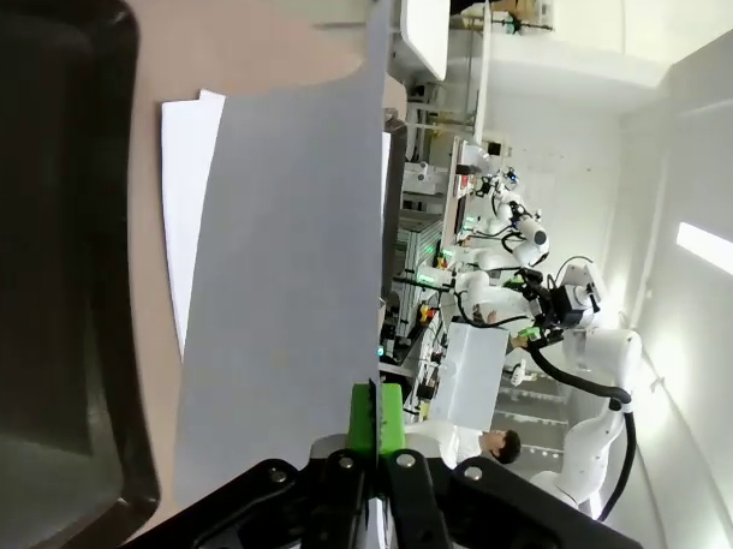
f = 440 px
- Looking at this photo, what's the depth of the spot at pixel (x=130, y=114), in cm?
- 22.3 cm
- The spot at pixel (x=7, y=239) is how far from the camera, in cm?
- 18.0 cm
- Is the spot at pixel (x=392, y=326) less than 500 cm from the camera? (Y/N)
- Y
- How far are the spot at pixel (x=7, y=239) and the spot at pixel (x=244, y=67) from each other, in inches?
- 10.5 in
